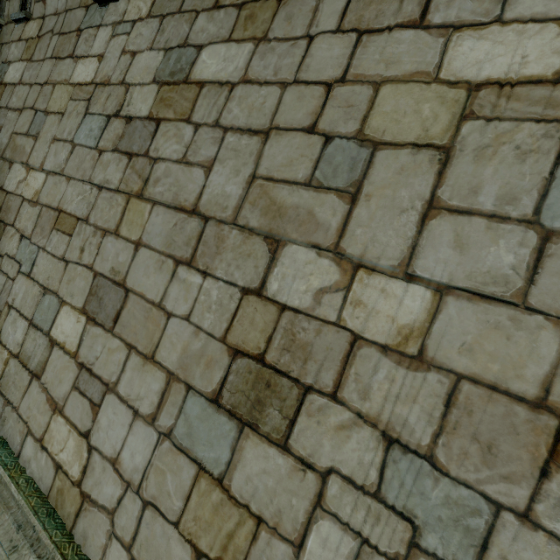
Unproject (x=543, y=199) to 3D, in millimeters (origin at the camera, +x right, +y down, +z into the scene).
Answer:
(1148, -352, 1219)

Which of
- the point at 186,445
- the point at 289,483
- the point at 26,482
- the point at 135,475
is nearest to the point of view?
the point at 289,483

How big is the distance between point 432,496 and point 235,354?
115 cm

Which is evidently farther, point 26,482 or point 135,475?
point 26,482

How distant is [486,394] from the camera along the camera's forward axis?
3.85 feet

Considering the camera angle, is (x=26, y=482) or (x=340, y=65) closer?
(x=340, y=65)

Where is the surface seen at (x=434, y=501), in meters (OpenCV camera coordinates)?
(0.65, 0.94, 1.19)

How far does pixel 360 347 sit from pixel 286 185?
1067 millimetres

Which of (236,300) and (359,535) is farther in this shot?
(236,300)

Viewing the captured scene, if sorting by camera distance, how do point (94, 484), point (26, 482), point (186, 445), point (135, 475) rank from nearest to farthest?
point (186, 445) < point (135, 475) < point (94, 484) < point (26, 482)

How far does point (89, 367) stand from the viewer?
2211 mm

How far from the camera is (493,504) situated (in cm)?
110

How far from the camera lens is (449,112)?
1.45 metres

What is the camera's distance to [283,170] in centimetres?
180

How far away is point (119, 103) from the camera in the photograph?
2.71 metres

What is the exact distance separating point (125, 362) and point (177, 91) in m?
2.27

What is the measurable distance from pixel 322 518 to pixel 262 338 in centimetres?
90

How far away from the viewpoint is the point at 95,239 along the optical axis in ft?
8.12

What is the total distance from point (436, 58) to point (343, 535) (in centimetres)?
247

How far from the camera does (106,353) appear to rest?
2152 mm

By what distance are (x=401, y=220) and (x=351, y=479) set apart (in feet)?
4.24

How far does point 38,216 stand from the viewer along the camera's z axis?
2.96 metres

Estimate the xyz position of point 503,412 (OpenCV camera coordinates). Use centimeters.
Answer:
(91, 54, 114)
